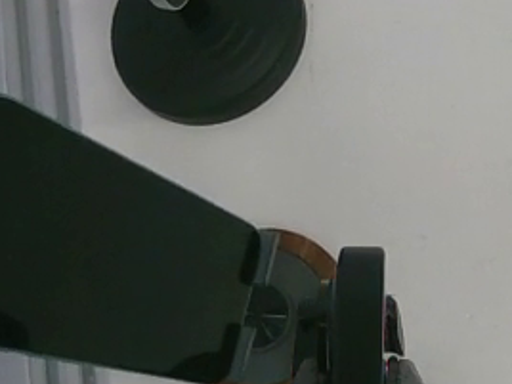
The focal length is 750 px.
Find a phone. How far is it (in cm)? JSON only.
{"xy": [54, 249], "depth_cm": 22.8}
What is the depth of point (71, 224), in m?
0.232
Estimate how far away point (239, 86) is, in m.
0.403
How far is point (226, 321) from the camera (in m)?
0.316
